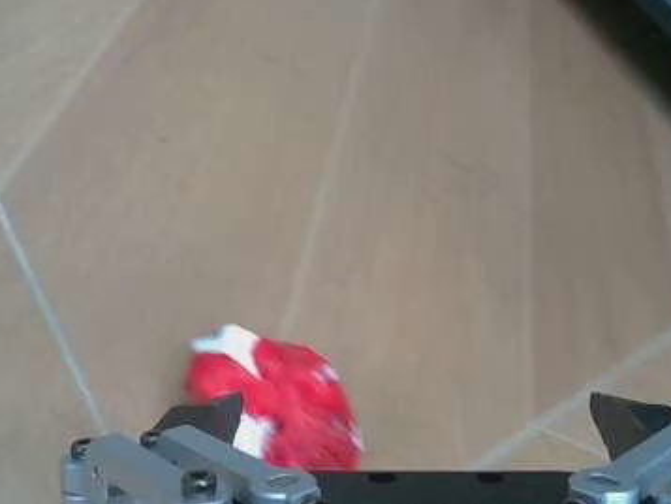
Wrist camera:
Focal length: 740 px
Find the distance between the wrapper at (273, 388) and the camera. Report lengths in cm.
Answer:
about 29.2 centimeters
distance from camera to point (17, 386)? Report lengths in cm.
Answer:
about 28.5 centimeters
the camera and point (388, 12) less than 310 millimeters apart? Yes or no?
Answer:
no
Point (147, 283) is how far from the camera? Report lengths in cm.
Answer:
about 33.5 centimeters
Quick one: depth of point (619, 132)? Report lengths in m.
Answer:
about 0.622 meters
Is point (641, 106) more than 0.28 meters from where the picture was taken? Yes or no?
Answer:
yes
